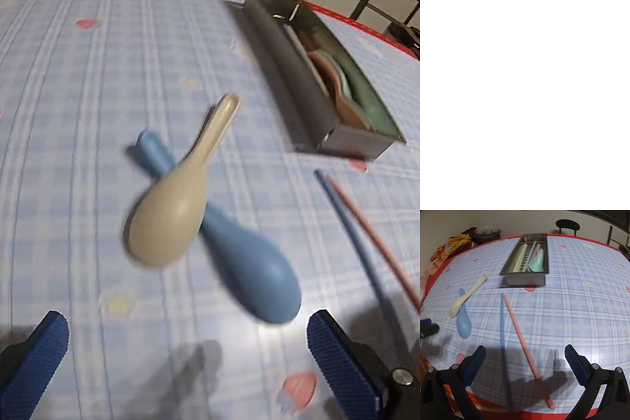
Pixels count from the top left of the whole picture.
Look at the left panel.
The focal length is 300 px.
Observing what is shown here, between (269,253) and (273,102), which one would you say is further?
(273,102)

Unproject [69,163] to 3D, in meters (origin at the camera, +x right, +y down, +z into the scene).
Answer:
(-0.092, -0.032, 0.181)

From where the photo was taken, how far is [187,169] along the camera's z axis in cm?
18.2

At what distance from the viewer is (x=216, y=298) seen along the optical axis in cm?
16.8

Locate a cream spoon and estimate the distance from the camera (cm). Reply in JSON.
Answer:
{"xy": [174, 202], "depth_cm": 16.7}

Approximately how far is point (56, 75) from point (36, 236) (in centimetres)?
15.0

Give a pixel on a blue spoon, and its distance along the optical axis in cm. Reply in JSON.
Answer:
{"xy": [247, 260], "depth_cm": 16.9}

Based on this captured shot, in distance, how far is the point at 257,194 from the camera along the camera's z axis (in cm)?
21.0

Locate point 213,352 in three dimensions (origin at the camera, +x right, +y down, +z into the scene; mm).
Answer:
(3, 78, 153)

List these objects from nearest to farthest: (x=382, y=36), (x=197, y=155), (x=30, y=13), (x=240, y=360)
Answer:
(x=240, y=360) → (x=197, y=155) → (x=30, y=13) → (x=382, y=36)

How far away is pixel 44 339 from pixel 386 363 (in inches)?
8.81

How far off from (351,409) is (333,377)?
0.052 ft

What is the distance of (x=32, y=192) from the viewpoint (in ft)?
0.542

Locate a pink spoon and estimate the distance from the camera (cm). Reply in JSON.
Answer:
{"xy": [329, 73], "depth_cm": 29.9}

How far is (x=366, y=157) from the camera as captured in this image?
269 mm

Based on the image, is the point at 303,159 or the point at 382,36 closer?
the point at 303,159

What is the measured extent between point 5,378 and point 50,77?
0.778 ft

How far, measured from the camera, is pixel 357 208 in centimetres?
22.9

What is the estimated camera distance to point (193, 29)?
0.299m

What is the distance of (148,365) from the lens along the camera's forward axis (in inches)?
5.52
